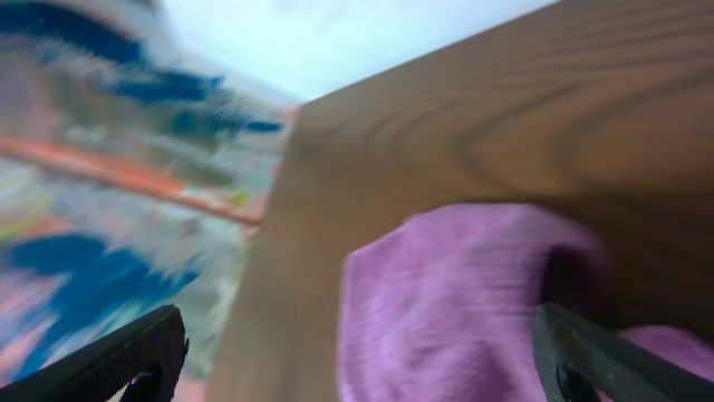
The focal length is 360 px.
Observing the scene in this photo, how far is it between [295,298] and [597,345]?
1.617 feet

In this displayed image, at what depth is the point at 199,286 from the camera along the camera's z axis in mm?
1194

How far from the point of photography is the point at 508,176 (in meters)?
0.24

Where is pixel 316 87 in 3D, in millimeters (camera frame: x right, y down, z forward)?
(-91, -271, 878)

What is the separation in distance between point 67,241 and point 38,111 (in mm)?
371

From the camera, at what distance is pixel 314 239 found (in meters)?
0.53

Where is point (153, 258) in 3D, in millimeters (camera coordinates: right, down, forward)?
(-632, 187, 1135)

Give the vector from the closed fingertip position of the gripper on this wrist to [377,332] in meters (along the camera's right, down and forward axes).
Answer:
(0.020, 0.073, 0.198)

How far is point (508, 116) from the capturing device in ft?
0.83

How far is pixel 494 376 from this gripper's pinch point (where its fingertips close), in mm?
129

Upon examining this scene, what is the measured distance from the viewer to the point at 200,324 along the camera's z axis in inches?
47.80

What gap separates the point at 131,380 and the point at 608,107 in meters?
0.23

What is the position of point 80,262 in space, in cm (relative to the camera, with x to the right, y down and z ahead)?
(-81.3, 19.0, 106.8)

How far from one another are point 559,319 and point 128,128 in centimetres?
121.9

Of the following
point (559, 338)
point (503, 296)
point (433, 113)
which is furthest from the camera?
point (433, 113)

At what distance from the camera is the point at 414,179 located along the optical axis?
33.8 cm

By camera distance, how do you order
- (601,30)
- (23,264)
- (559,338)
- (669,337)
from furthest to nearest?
(23,264) > (601,30) > (669,337) > (559,338)

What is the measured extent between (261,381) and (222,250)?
0.72 metres

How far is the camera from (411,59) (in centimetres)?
42.5

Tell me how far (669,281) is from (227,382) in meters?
0.80

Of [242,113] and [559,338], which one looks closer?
[559,338]

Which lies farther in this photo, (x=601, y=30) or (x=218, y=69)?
(x=218, y=69)

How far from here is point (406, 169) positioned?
35.6 cm

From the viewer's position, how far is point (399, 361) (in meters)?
0.25

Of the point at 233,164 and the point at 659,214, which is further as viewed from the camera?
the point at 233,164

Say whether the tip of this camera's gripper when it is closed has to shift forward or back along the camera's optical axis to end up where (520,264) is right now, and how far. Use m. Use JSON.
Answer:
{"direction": "forward", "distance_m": 0.089}

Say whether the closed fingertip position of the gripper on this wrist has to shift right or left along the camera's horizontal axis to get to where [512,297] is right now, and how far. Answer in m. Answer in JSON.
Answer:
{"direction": "right", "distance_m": 0.080}
